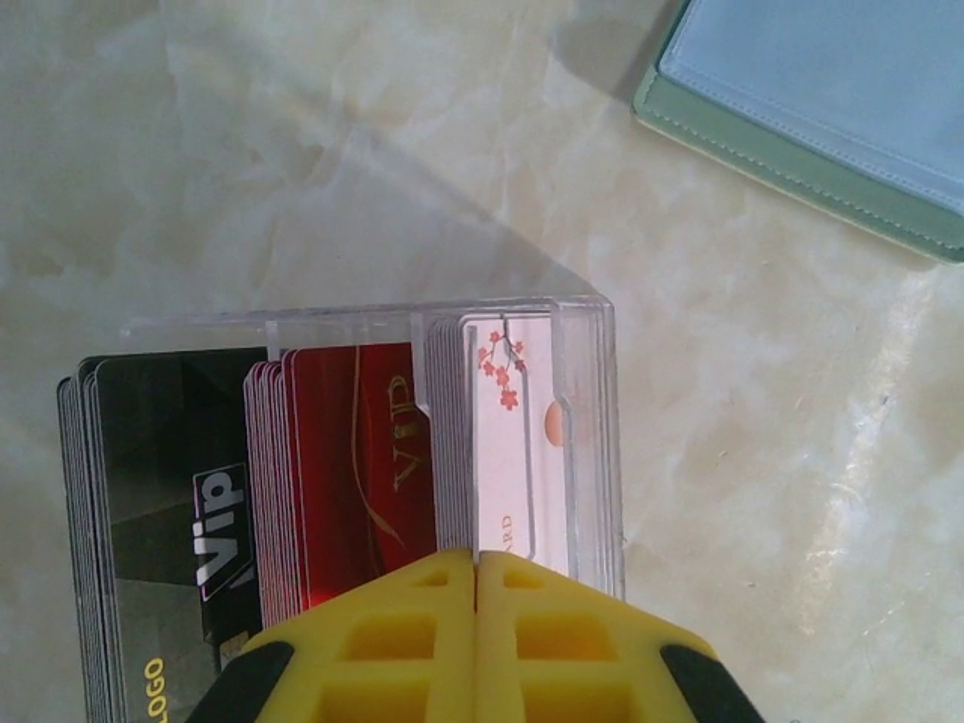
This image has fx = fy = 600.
### Sideways move to line up with the card holder at (844, 91), please. Use a full sentence.
The lateral offset of the card holder at (844, 91) from the gripper fingertips is 10.2 cm right.

### How far ahead, along the approach direction, is the card holder at (844, 91) from the gripper fingers? Use a full sentence.
Projected onto the approach axis, the distance from the fingertips to the card holder at (844, 91) comes to 11.1 cm.

### Give the vertical distance between the gripper's pointing direction and the card holder at (844, 91) in the hand-mounted camera view. Use a full sentence.
Relative to where the jaws point in the wrist view, the card holder at (844, 91) is 6.9 cm up.

